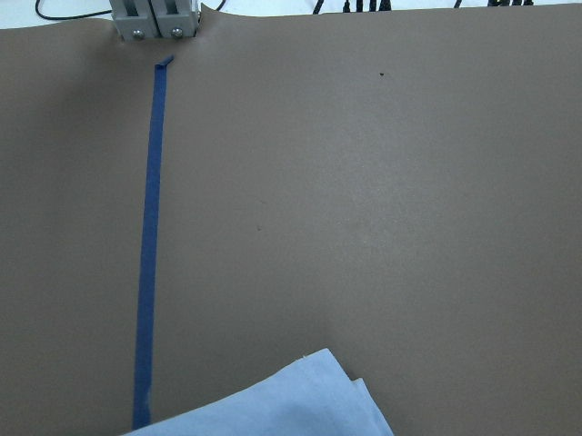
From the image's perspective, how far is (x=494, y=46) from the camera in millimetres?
378

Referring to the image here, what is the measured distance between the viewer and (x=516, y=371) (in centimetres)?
25.3

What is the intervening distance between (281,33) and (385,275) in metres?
0.238

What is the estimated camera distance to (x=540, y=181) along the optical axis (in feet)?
1.032

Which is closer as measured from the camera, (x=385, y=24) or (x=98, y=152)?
(x=98, y=152)

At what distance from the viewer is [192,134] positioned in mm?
325

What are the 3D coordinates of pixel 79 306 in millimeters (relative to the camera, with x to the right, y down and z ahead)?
(-133, 56, 263)

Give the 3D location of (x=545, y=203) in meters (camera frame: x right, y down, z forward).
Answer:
(0.184, -0.009, 0.306)

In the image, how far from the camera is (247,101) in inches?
13.46

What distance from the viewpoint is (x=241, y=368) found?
0.250m

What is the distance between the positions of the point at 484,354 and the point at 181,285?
193 millimetres

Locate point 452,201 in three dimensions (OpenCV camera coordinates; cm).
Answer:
(11.6, -1.1, 30.5)

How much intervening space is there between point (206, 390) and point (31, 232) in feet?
0.529

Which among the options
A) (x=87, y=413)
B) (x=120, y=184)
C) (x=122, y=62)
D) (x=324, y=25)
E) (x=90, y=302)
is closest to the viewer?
(x=87, y=413)

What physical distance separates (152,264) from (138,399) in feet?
0.268

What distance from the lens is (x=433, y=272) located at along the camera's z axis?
0.280 m

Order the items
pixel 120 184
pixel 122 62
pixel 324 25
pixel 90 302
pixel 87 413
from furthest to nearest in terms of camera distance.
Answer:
pixel 324 25 > pixel 122 62 > pixel 120 184 > pixel 90 302 > pixel 87 413

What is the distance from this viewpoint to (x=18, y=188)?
11.82 inches

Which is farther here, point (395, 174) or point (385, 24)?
point (385, 24)

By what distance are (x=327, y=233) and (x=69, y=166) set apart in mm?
196

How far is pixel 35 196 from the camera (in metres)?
0.298

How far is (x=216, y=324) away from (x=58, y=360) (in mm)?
94

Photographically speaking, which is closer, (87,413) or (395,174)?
(87,413)
